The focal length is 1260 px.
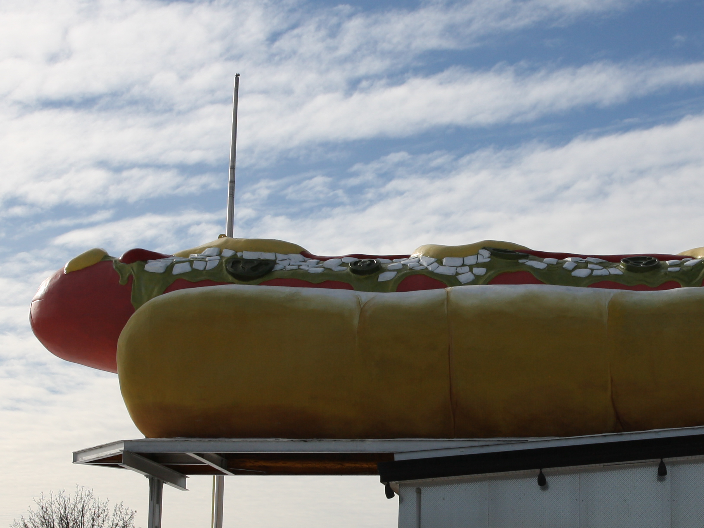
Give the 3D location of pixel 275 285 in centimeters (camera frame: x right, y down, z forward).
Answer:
(-135, 39, 2282)

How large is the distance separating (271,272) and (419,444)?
4587mm

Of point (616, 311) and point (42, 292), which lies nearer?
point (616, 311)

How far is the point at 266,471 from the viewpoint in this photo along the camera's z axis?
2438cm

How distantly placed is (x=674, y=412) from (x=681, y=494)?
248cm

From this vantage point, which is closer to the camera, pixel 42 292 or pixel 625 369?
pixel 625 369

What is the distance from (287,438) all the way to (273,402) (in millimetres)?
662

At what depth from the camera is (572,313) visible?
67.9 ft

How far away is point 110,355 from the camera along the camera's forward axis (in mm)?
24096

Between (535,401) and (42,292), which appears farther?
(42,292)

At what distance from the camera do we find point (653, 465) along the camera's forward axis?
1802 cm

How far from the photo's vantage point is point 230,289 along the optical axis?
22.0m

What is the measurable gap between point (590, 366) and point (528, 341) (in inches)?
43.5

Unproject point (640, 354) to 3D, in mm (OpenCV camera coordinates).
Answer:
(4704, 1470, 20218)

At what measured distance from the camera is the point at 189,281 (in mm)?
23198

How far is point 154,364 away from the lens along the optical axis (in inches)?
858

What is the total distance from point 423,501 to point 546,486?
1966 millimetres

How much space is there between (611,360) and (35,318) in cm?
1100

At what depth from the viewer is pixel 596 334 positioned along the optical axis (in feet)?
67.2

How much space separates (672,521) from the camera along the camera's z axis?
17.8 metres

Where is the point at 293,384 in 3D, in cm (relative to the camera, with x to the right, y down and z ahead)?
(-98, 201, 2116)
